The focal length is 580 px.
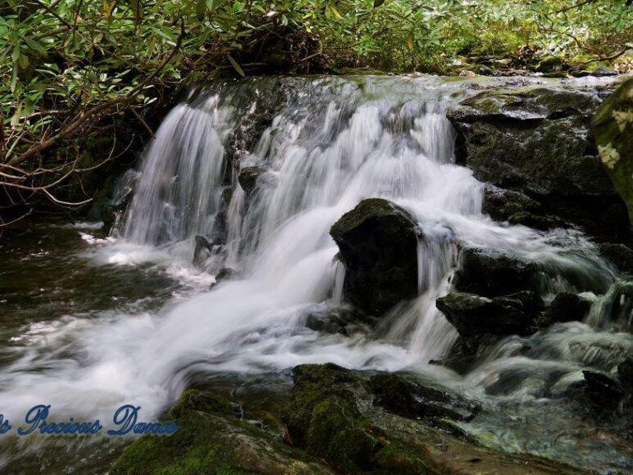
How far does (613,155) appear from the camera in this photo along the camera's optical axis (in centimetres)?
254

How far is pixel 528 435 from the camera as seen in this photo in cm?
335

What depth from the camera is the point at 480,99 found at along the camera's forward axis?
7.43 m

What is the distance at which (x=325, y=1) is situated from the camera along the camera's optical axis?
23.0 ft

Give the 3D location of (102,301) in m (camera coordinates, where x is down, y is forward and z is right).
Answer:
(0.73, 6.76, -2.43)

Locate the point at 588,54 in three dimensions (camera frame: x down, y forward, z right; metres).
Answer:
(-3.57, 11.14, 5.29)

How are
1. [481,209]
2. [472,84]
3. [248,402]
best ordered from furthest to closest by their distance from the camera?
[472,84], [481,209], [248,402]

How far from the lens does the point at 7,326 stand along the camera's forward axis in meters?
5.97

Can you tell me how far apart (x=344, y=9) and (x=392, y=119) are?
1.69 meters

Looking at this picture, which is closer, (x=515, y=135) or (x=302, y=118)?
(x=515, y=135)

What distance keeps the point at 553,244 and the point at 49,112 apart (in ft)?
17.8

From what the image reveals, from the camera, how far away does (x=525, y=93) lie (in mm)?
7149

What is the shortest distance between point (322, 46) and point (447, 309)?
6.77 metres

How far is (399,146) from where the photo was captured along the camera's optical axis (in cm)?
766

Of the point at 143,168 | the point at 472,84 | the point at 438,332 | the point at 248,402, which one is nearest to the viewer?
the point at 248,402

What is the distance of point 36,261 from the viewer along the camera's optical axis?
26.6 feet

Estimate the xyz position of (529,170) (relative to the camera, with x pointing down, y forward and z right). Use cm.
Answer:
(-76, 650, 241)

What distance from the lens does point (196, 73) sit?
388 inches

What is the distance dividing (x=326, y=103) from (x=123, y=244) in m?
3.91

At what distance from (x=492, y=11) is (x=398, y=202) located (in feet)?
13.9

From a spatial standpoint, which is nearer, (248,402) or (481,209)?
(248,402)

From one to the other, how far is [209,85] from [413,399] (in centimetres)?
828

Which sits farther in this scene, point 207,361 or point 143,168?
point 143,168
